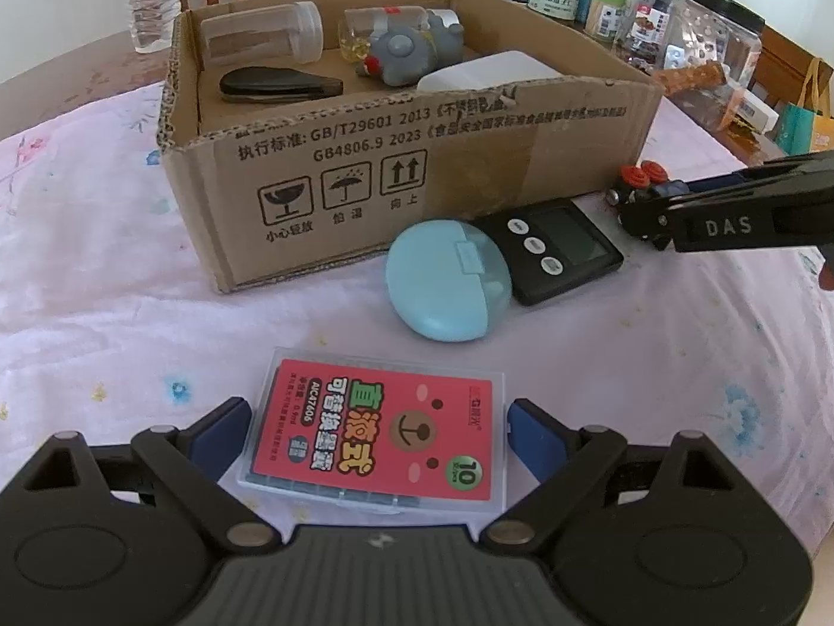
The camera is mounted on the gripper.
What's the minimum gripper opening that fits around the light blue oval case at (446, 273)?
Maybe 0.051 m.
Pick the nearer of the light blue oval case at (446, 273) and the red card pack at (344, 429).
The red card pack is closer.
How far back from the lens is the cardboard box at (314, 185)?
Its depth is about 0.158 m.
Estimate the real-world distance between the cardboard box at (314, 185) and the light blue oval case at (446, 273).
That's roughly 0.060 m.
